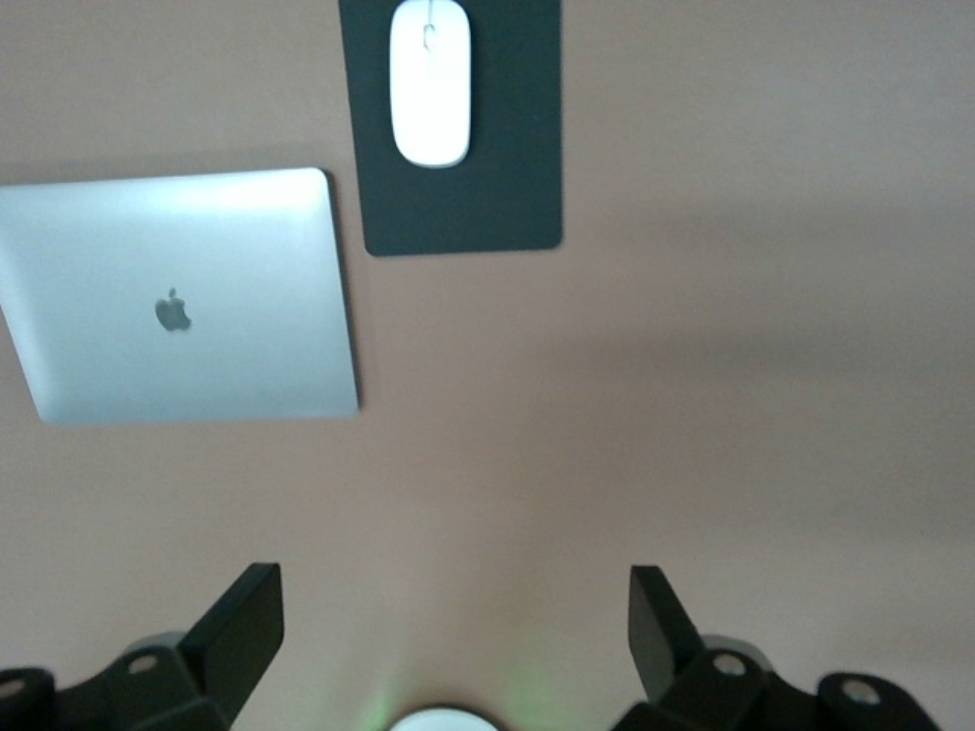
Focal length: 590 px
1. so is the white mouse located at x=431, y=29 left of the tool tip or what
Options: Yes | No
Yes
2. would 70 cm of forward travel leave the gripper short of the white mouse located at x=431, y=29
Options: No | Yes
No
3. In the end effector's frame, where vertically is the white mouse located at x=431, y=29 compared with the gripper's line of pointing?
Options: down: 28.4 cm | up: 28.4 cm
up: 28.4 cm
